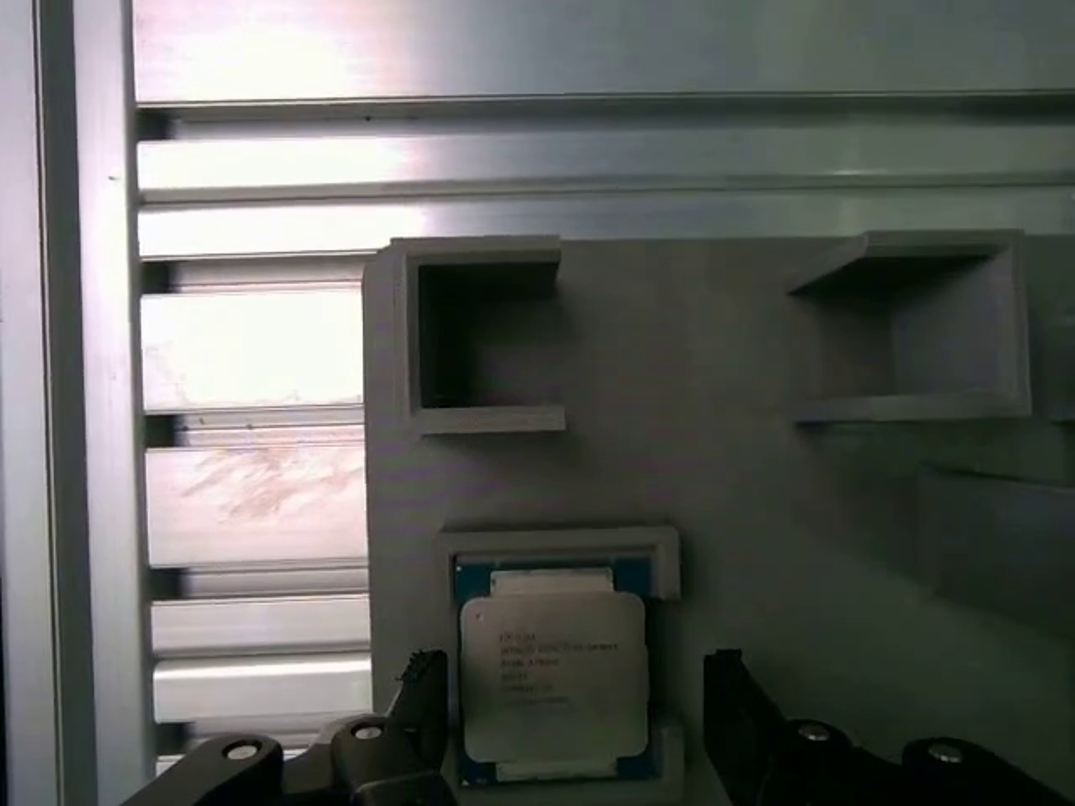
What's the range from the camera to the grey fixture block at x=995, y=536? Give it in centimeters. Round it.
~15 cm
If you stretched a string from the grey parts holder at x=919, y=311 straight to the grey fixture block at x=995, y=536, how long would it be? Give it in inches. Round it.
~2 in
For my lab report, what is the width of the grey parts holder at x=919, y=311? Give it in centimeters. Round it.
~5 cm
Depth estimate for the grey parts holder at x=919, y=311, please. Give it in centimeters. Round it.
~16 cm
